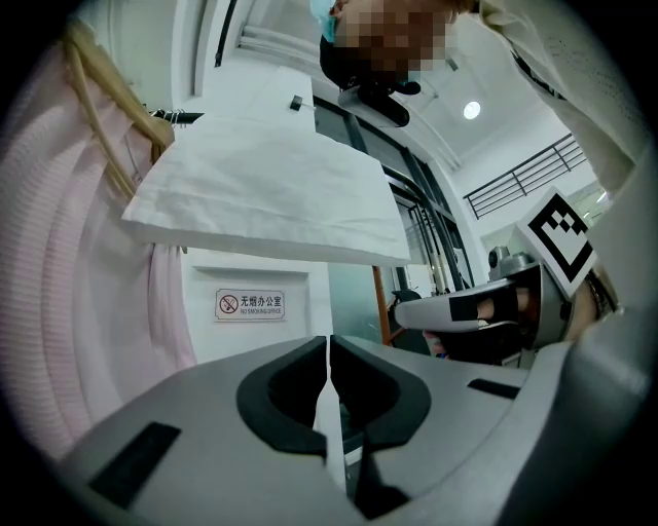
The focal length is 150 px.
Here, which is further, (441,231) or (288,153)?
(441,231)

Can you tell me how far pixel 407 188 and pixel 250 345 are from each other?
2481mm

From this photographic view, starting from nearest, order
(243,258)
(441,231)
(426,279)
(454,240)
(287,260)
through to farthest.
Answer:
(441,231) < (243,258) < (287,260) < (426,279) < (454,240)

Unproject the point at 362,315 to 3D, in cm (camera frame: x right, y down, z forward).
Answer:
(26.3, 42.5, 113.5)

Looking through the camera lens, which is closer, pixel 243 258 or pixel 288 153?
pixel 288 153

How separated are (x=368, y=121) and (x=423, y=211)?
2.28 meters

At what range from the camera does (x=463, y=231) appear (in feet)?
9.46

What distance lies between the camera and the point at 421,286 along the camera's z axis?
62.12 inches

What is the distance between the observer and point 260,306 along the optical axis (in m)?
0.53

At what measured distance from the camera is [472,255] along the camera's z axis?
8.837 ft

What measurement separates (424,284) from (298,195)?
1.87 m

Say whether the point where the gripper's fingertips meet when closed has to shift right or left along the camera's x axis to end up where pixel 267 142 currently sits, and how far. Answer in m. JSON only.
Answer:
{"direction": "left", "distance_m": 0.107}

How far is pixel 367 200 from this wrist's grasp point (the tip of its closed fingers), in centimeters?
23.4

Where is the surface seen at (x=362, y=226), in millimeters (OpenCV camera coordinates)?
(53, -52, 233)

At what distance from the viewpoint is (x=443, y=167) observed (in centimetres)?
365.0

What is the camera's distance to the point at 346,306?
1092 millimetres

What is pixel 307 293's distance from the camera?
61.5 centimetres

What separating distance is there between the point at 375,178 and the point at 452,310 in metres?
0.32

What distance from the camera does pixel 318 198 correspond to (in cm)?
21.4

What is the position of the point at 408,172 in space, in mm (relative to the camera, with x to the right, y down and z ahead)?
(1794, -1963, 2966)

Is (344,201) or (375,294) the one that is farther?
(375,294)

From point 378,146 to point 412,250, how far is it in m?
2.32

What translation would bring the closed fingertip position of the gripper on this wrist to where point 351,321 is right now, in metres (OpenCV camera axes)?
(0.160, 0.387, 0.967)

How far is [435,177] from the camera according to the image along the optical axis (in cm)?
343.4

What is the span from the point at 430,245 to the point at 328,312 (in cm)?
199.2

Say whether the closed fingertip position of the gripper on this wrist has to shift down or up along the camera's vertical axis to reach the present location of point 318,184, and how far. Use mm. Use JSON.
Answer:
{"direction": "up", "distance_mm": 170}

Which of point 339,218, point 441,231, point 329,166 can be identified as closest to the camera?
point 339,218
